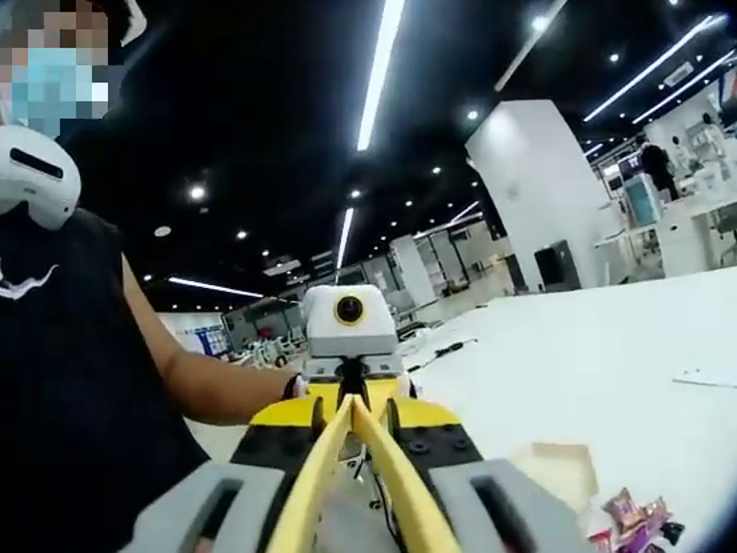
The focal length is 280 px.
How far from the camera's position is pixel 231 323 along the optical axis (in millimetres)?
6412

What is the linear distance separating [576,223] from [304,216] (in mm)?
3756

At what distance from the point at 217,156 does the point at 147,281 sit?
3.149 meters

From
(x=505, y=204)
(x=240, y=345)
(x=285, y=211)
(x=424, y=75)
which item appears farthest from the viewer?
(x=240, y=345)

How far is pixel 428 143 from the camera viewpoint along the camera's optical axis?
3.346 meters

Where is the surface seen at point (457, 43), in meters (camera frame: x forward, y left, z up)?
(1.749, -0.818, 2.054)

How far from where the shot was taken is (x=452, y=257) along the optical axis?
20.566ft

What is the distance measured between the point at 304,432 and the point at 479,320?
65.34 inches

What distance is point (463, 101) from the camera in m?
2.629

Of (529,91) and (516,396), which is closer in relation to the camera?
(516,396)

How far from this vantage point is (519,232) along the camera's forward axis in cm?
308.7

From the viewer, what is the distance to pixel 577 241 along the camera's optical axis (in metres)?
2.327

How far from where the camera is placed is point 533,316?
1.154 metres

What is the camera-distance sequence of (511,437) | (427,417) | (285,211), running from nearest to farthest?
(427,417) → (511,437) → (285,211)

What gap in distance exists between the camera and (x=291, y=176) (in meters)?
3.150

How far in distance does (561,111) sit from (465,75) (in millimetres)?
2309

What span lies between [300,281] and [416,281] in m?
2.588

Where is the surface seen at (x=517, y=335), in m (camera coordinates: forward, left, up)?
(1.039, -0.625, -0.244)

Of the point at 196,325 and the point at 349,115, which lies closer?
the point at 349,115

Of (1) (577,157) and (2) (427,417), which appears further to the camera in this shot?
(1) (577,157)

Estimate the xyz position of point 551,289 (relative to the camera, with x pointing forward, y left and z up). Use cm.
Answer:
(253.1, -194.1, -14.2)

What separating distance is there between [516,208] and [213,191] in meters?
3.585

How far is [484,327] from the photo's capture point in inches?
54.39
